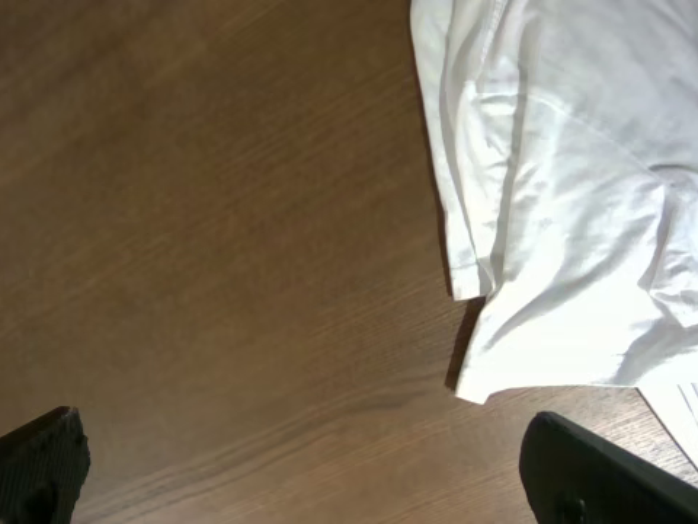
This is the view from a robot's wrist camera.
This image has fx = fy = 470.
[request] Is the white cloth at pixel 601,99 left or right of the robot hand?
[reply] Relative to my fingers, the white cloth at pixel 601,99 is on my right.
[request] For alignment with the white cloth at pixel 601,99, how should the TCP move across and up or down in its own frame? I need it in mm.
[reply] The alignment correction needed for the white cloth at pixel 601,99 in the tool frame is 178 mm to the right and 42 mm up.
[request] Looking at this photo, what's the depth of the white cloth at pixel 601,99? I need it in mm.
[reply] The z-distance from the camera to the white cloth at pixel 601,99 is 283 mm.
